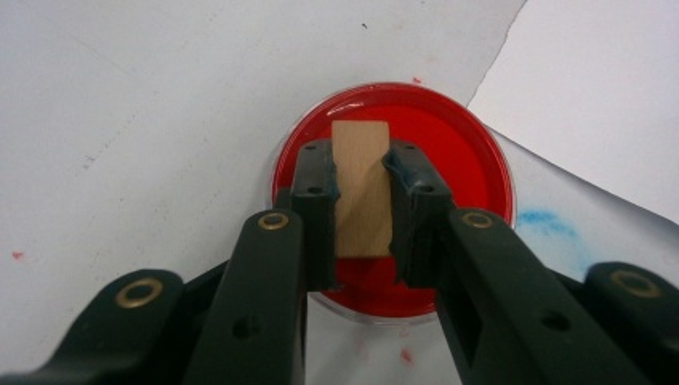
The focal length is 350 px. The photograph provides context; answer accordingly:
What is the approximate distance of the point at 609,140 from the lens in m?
0.13

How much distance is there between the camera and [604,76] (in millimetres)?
135

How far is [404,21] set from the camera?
0.14 m

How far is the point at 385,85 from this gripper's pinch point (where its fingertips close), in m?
0.04

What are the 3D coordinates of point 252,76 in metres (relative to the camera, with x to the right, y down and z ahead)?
(-0.034, -0.046, 0.137)

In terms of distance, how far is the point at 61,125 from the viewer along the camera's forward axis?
132 mm

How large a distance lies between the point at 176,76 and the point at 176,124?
0.02 metres

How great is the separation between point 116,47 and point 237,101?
0.188ft

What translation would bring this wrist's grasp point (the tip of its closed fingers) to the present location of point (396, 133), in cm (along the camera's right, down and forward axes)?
(1.4, -1.5, 1.0)

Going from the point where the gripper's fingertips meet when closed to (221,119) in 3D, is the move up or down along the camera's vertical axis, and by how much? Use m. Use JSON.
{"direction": "up", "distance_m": 0.023}

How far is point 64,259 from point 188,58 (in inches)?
3.40

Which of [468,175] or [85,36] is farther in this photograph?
[85,36]

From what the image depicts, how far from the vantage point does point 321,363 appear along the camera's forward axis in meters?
0.11

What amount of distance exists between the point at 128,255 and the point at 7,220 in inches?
1.85

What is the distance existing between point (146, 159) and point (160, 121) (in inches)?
0.63

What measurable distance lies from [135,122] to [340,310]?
0.10 m

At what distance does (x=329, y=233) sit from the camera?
0.270 ft

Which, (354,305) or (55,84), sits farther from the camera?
(55,84)

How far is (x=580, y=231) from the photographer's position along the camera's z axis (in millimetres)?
122

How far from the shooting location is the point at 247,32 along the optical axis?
5.56 inches

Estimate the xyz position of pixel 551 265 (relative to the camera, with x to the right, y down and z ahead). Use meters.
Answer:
(0.073, 0.025, 0.119)

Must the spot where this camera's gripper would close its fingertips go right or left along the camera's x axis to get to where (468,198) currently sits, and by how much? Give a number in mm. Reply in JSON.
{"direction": "right", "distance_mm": 37}

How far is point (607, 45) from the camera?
0.454ft

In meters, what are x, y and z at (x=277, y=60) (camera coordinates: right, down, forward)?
(-0.025, -0.053, 0.138)

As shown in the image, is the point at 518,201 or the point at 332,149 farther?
the point at 518,201
